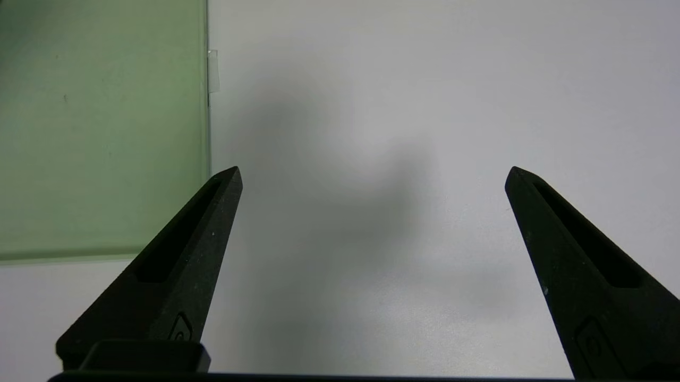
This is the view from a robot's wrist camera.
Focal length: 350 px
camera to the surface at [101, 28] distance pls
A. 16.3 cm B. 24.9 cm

B.

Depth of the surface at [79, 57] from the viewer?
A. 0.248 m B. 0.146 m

A.

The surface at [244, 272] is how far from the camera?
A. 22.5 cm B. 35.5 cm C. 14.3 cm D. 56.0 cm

A.

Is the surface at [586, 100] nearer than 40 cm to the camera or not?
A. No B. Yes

B.

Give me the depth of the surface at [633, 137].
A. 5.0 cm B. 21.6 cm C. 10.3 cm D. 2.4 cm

B.

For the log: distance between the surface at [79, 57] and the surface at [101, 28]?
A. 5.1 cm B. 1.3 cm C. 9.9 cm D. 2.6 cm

D.

